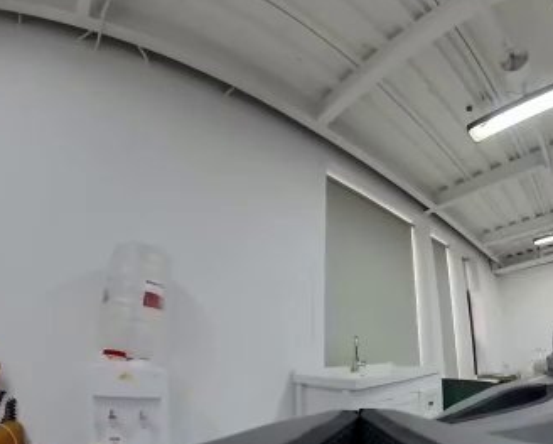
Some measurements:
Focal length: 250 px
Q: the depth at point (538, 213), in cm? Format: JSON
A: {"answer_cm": 276.1}
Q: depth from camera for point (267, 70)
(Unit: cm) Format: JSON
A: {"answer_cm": 206.3}
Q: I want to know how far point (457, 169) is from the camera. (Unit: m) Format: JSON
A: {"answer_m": 2.549}
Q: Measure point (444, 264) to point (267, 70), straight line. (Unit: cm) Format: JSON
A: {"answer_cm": 336.0}
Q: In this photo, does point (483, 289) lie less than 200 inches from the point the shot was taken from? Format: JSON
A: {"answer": true}
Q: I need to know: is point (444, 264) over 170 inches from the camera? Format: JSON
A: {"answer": false}
